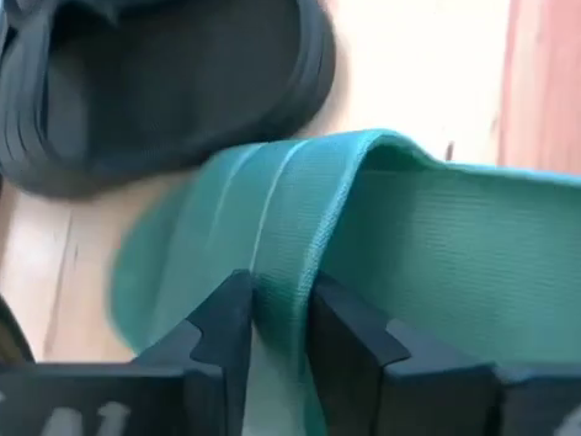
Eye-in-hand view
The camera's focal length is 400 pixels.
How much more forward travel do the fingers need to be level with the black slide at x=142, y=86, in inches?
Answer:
4.9 in.
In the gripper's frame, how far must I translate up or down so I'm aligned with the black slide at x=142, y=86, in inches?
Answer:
Up by 1.9 in.
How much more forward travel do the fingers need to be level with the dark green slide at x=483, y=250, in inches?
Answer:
0.2 in.
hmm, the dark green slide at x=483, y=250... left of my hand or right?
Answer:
Right.
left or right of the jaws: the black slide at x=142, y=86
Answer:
Left.
